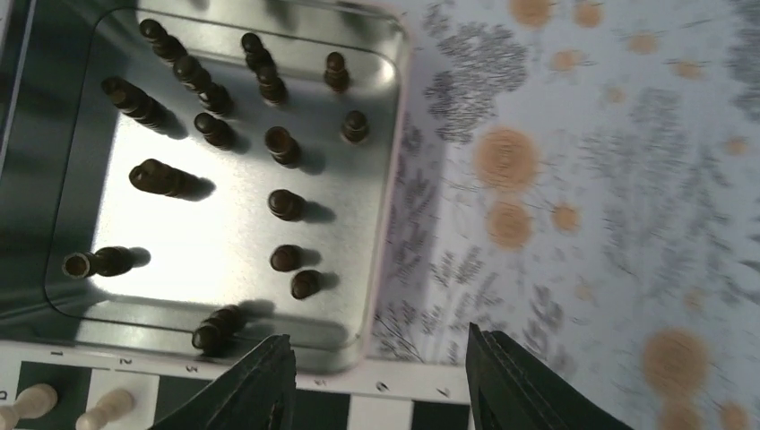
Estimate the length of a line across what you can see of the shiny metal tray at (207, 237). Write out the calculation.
Physical size: about 18.7 cm
Edges: (64, 156), (388, 194)
Size in pixels = sqrt((388 - 64)^2 + (194 - 156)^2) = 326 px
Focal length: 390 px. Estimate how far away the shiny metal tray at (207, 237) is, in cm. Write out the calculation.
Depth = focal length * physical size / size in pixels = 390 * 18.7 / 326 = 22.4 cm
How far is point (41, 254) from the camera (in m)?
0.208
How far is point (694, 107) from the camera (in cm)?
25.8
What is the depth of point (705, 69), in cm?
26.0
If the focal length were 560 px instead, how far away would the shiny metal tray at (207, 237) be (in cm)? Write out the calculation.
Depth = focal length * physical size / size in pixels = 560 * 18.7 / 326 = 32.1 cm
